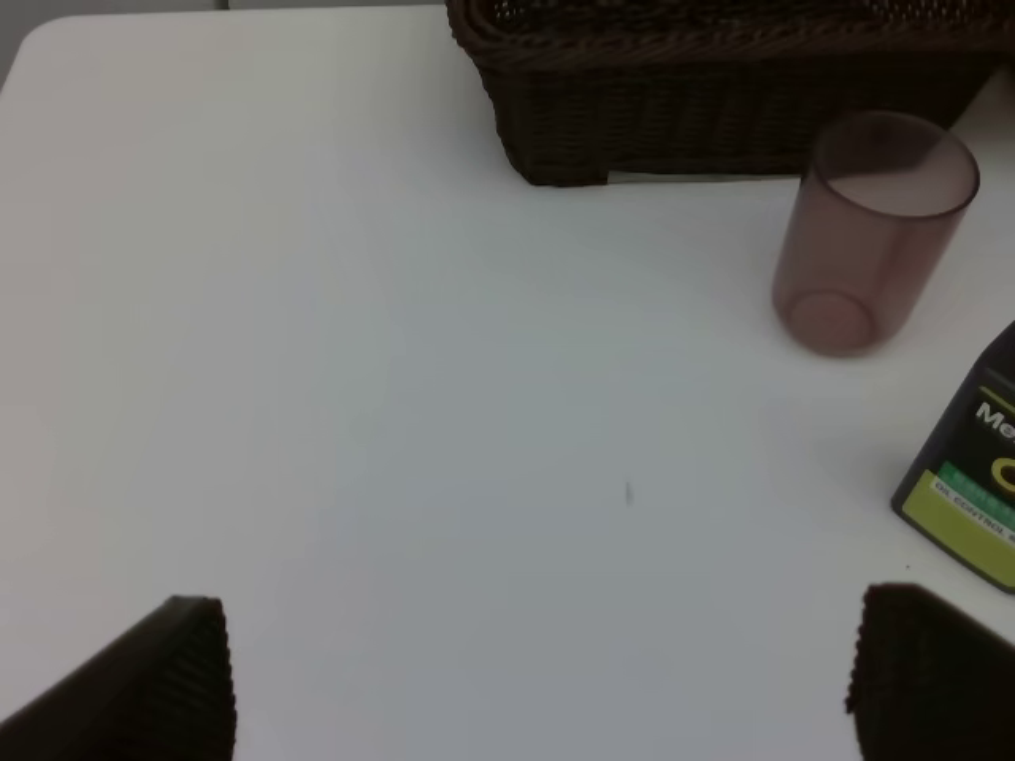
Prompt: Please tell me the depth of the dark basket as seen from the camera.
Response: 19.8 in.

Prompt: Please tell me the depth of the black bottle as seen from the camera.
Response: 14.8 in.

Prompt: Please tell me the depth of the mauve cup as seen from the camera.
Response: 16.1 in.

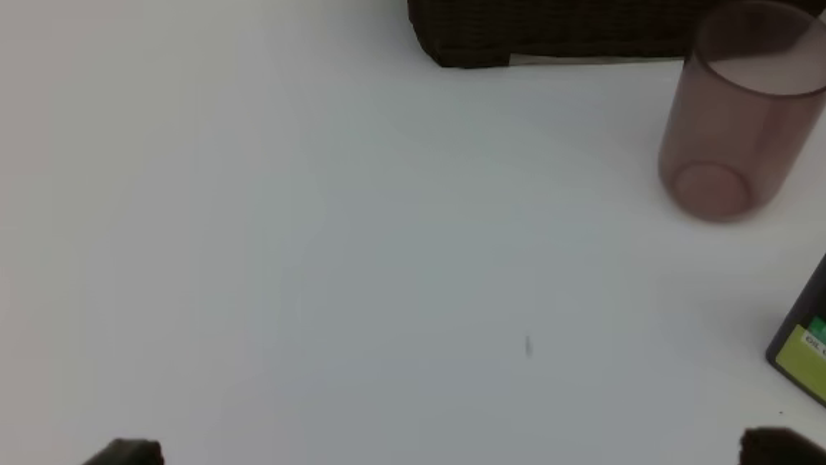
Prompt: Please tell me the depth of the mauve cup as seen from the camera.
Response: 16.1 in.

